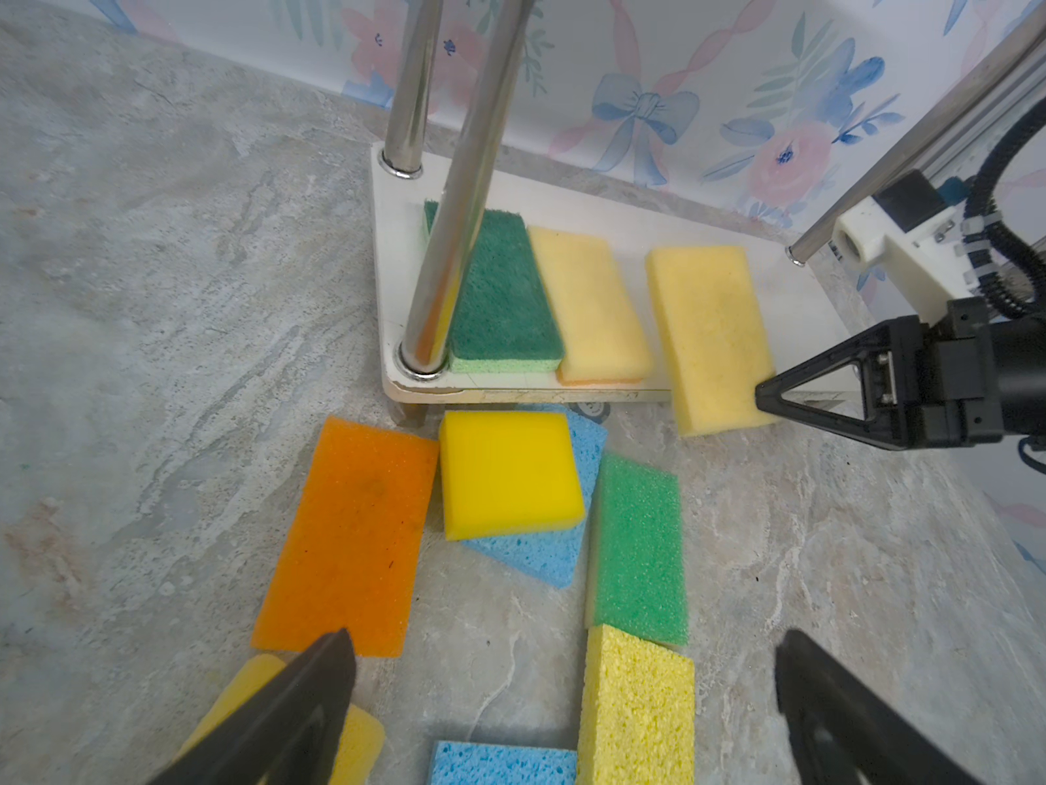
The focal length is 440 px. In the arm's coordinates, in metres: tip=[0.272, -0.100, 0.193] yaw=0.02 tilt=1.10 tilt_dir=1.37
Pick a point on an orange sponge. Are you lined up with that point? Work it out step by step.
Orange sponge: at (344, 576)
Where the gripper would land if lowered vertically: (422, 697)
Offset right in the image ≈ -0.051 m
Offset up in the image ≈ 0.049 m
Image right, in the arm's axes = (cos(yaw), sin(yaw)) = (cos(0.02), sin(0.02)) = (1.000, 0.020)
Image up, in the arm's axes = (-sin(yaw), cos(yaw)) = (-0.020, 1.000)
Move = offset right × image right + offset up × image up = -0.051 × (1.000, 0.020) + 0.049 × (-0.020, 1.000) = (-0.052, 0.048) m
New position = tip + move = (0.272, -0.100) + (-0.052, 0.048) = (0.220, -0.052) m
Length of the move = √((-0.052)² + 0.048²) = 0.071 m
Lined up (within 0.02 m)? 0.071 ≥ 0.02, so no
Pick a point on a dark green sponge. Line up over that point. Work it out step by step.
Dark green sponge: at (505, 336)
Where the gripper would land if lowered vertically: (422, 697)
Offset right in the image ≈ 0.006 m
Offset up in the image ≈ 0.167 m
Image right, in the arm's axes = (cos(yaw), sin(yaw)) = (cos(0.02), sin(0.02)) = (1.000, 0.020)
Image up, in the arm's axes = (-sin(yaw), cos(yaw)) = (-0.020, 1.000)
Move = offset right × image right + offset up × image up = 0.006 × (1.000, 0.020) + 0.167 × (-0.020, 1.000) = (0.003, 0.167) m
New position = tip + move = (0.272, -0.100) + (0.003, 0.167) = (0.275, 0.067) m
Length of the move = √(0.003² + 0.167²) = 0.167 m
Already lined up (within 0.02 m)? 0.167 ≥ 0.02, so no
